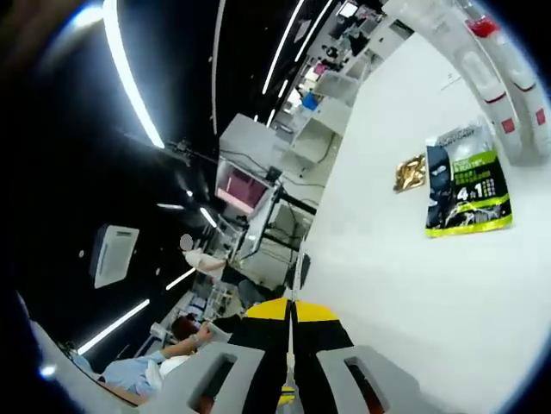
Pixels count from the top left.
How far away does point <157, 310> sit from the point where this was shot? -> The depth at point <157, 310> is 3.6 m.
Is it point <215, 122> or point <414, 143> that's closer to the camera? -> In the depth comparison of point <215, 122> and point <414, 143>, the closer one is point <414, 143>.
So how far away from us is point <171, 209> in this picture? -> From where the picture was taken, point <171, 209> is about 1.4 m away.
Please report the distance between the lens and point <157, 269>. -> The distance between the camera and point <157, 269> comes out to 3.6 m.
